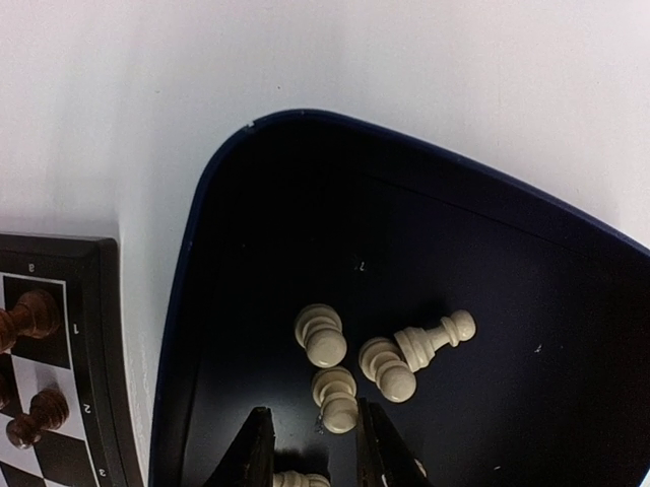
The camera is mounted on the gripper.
Relative to the camera, pixel (242, 281) sits at a depth of 0.116 meters.
Between pixel (25, 154) and pixel (380, 463), the greater distance from the camera belongs to pixel (25, 154).
distance from pixel (470, 310) to pixel (581, 255) is roughly 0.065 meters
The depth of pixel (591, 265) is 0.129 meters.
